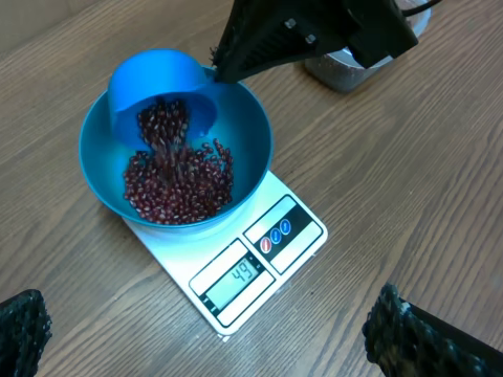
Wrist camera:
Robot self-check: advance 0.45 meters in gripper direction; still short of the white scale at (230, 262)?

No.

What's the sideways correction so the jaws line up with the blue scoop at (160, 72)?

0.037 meters to the left.

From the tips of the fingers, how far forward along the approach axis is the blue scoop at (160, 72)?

0.178 meters or so.

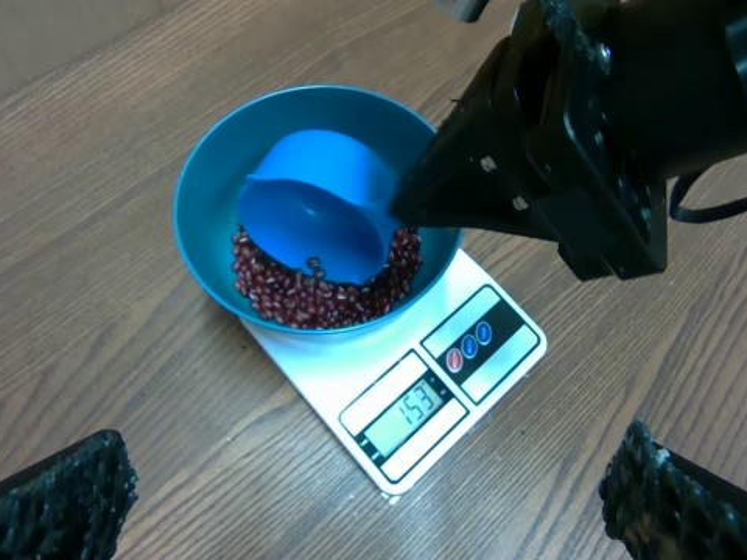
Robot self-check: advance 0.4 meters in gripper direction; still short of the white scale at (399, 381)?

No.

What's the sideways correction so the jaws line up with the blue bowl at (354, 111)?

0.017 meters to the left.

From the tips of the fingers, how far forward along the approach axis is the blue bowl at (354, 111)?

0.280 meters or so.

